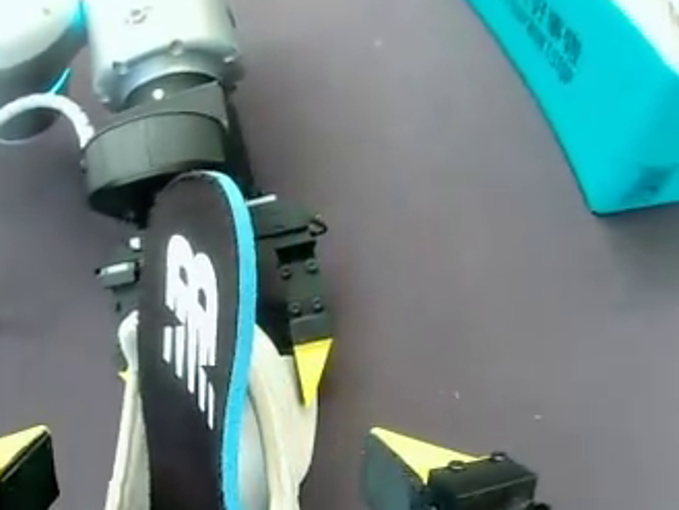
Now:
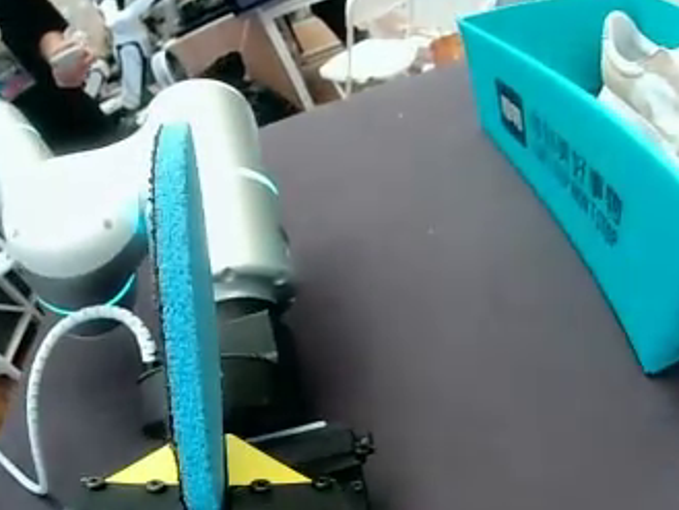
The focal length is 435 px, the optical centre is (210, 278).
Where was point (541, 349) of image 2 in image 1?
[489, 164]
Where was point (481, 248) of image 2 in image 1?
[430, 65]
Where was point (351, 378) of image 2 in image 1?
[297, 170]
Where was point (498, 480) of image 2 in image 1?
[448, 279]
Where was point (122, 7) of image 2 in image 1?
out of view
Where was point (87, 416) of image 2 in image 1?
[22, 226]
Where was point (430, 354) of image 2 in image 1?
[377, 152]
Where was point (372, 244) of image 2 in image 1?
[317, 49]
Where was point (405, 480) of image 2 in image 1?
[355, 271]
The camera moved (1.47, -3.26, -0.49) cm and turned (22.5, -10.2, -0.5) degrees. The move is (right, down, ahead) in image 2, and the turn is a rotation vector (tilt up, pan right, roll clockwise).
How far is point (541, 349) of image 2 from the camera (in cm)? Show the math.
Match in image 1: (489, 164)
Lens distortion: too large to triangulate
Depth by eye ≈ 23.9 cm
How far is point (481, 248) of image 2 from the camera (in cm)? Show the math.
Match in image 1: (430, 65)
Lens distortion: too large to triangulate
Depth by eye ≈ 32.5 cm
